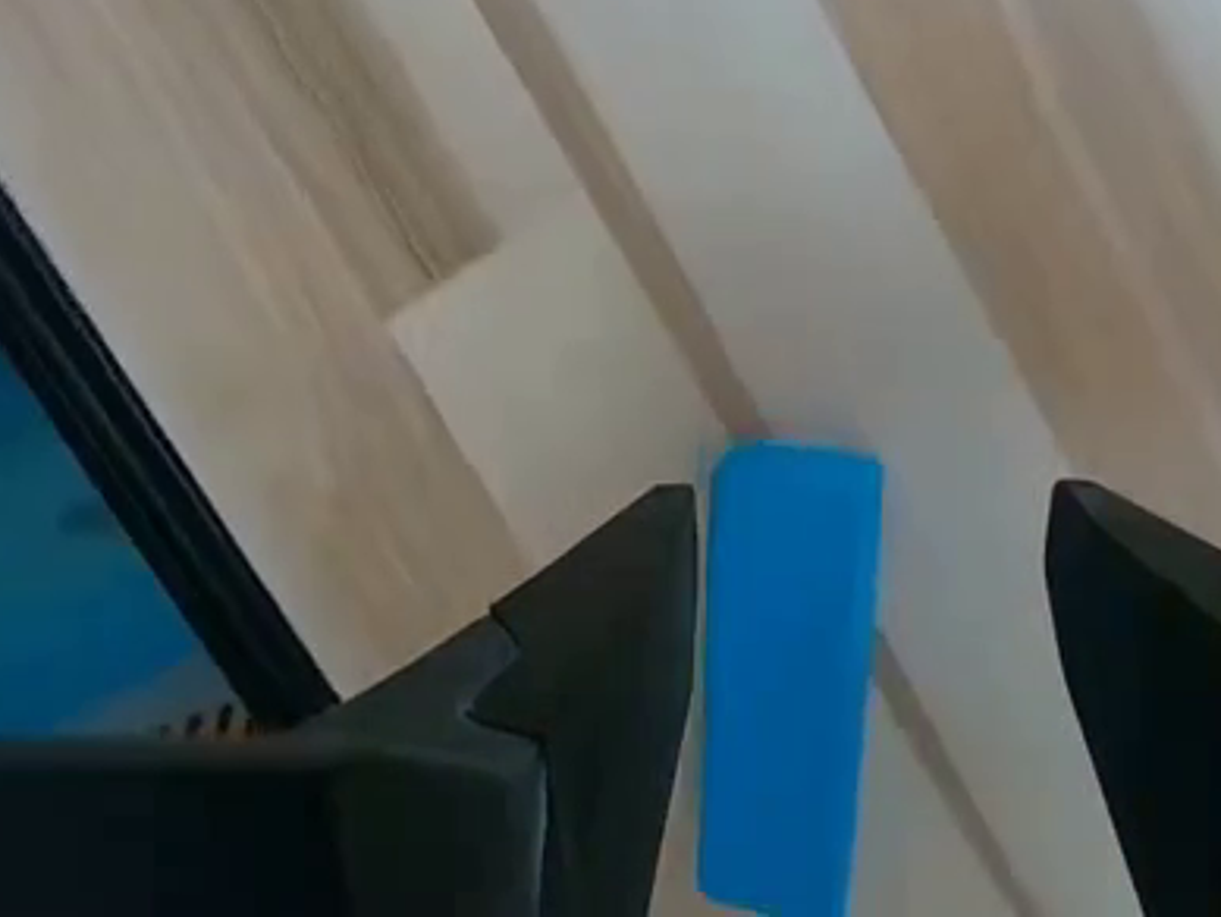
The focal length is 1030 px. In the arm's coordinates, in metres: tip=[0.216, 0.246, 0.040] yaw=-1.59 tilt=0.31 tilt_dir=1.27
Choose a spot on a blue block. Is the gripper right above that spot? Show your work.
Blue block: pixel (795, 673)
Spot straight below the gripper: (926, 411)
Gap right in the image ≈ -0.014 m
Gap up in the image ≈ -0.036 m
Image right, in the arm's axes = (cos(yaw), sin(yaw)) = (cos(-1.59), sin(-1.59)) = (-0.019, -1.000)
Image up, in the arm's axes = (-sin(yaw), cos(yaw)) = (1.000, -0.019)
Move = gap right * image right + gap up * image up = -0.014 * (-0.019, -1.000) + (-0.036) * (1.000, -0.019) = (-0.036, 0.015) m
New position = tip + move = (0.216, 0.246) + (-0.036, 0.015) = (0.180, 0.261) m
Distance to move = sqrt((-0.036)^2 + 0.015^2) = 0.039 m
Lined up (within 0.02 m)? 0.039 >= 0.02, so no
